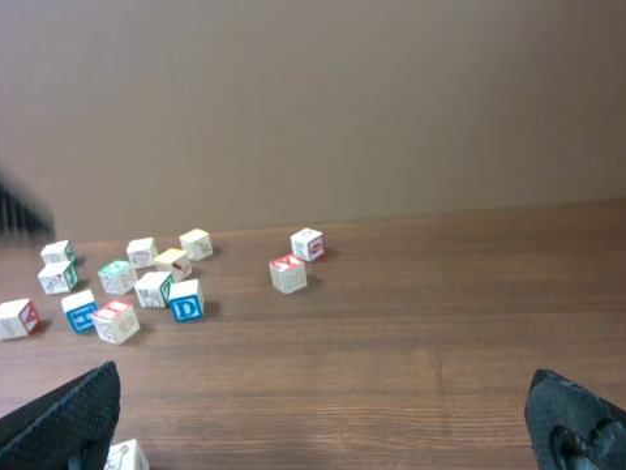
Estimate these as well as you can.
> If someone accidentally deleted half the image and the blue-marked cube at (187, 294) survived, which half went, right or left?
Right.
> Suppose a fan blew on the blue-marked cube at (187, 294) from the side that faces away from the centre of the picture. Which way would it get pushed, left or right?
Right.
